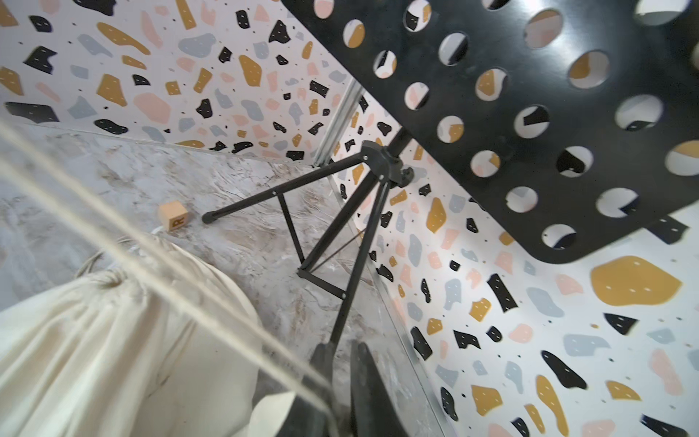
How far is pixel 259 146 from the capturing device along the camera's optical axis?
65.1 cm

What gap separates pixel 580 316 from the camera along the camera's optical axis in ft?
1.020

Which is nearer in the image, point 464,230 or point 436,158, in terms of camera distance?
point 436,158

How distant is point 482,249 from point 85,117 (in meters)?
0.754

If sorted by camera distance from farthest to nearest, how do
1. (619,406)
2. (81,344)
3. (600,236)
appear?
1. (619,406)
2. (600,236)
3. (81,344)

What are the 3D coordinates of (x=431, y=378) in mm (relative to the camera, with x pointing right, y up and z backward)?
(167, -288, -468)

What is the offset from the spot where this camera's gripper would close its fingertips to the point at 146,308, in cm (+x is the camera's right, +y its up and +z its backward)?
(-9.1, 1.2, -1.6)

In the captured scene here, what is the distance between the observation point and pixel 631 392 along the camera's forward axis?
27.7 centimetres

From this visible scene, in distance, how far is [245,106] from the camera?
56.2cm

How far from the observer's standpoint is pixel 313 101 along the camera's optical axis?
618 mm

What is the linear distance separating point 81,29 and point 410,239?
64.9 cm

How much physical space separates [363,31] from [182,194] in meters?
0.392

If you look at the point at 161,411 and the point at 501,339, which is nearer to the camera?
the point at 161,411

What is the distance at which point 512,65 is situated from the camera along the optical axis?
193 mm

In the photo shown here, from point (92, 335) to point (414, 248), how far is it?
1.559 ft

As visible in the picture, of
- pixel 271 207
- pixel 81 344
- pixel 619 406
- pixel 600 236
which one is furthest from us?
pixel 271 207

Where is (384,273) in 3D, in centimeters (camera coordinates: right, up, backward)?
(9.4, -12.1, -56.5)

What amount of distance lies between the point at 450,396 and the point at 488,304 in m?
0.179

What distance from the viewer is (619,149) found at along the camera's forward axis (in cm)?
17.9

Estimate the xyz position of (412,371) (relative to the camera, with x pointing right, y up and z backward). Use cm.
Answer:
(12.5, -26.2, -44.7)

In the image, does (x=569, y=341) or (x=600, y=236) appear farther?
(x=569, y=341)

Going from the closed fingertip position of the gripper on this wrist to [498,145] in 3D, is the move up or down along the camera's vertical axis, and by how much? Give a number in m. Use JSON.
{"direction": "up", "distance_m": 0.109}

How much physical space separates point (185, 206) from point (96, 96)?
0.849ft

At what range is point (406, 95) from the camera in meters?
0.235

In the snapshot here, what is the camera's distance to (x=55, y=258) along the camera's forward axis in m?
0.303

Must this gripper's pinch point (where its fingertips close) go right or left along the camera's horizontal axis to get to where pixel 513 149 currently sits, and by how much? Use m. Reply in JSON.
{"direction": "right", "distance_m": 0.143}

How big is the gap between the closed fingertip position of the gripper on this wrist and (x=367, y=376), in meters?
0.023
